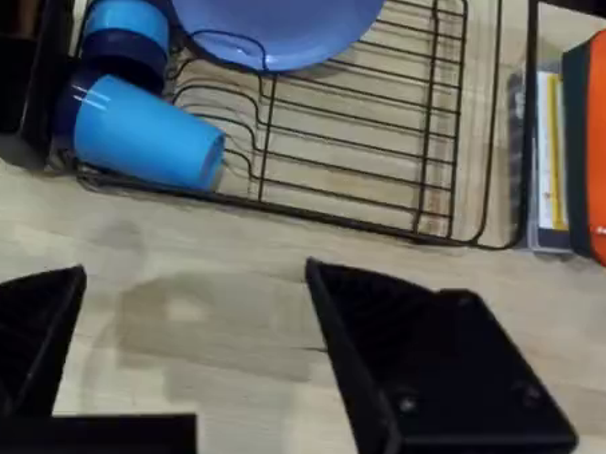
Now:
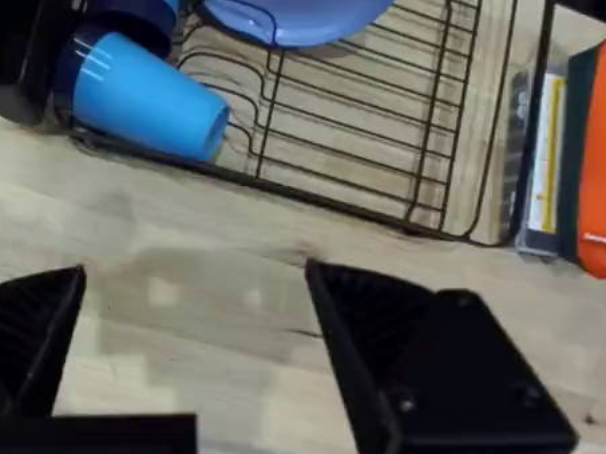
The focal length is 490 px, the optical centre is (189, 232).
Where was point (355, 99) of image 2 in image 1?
[350, 115]
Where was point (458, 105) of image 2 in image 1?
[454, 111]
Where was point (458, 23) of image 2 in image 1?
[446, 32]
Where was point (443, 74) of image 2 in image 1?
[436, 82]
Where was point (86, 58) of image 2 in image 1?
[83, 101]
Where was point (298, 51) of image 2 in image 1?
[290, 74]
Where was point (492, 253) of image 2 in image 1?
[505, 255]
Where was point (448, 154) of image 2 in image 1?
[450, 160]
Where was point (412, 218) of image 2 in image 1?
[420, 227]
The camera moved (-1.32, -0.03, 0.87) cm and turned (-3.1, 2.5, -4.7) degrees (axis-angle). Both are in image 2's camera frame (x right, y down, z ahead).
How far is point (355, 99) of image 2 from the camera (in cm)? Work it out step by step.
Match in image 1: (350, 115)
Lens distortion: small
With the camera's turn undone = (350, 115) rotated by (3.1, -2.5, 4.7) degrees = (339, 101)
Parallax in x = 339 − 355 = -16 px
Pixels from centre = 339 − 189 = 150 px
Depth = (focal length × move right − pixels from centre × move ahead) / parallax = (490 × (-1.32) − 150 × 0.87) / (-16) = (-646.8 − 130.5) / (-16) = -777.3 / (-16) = 48.6 cm
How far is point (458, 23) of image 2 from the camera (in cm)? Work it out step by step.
Match in image 1: (446, 32)
Lens distortion: small
With the camera's turn undone = (446, 32) rotated by (3.1, -2.5, 4.7) degrees = (441, 26)
Parallax in x = 441 − 458 = -17 px
Pixels from centre = 441 − 189 = 252 px
Depth = (focal length × move right − pixels from centre × move ahead) / parallax = (490 × (-1.32) − 252 × 0.87) / (-17) = (-646.8 − 219.24) / (-17) = -866.04 / (-17) = 50.9 cm
